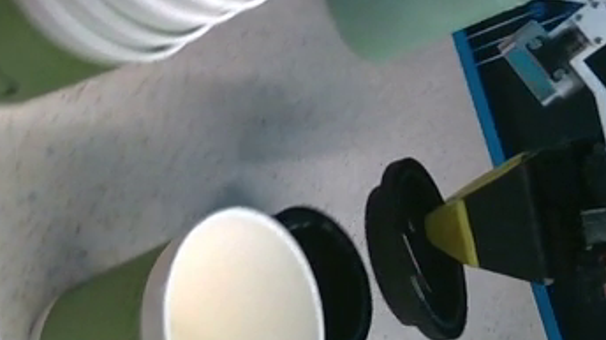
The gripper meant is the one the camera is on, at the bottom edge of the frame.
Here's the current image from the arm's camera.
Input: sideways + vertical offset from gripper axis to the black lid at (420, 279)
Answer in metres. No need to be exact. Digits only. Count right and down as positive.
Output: [+0.05, +0.16]
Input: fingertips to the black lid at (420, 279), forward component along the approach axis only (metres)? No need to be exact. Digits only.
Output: 0.18
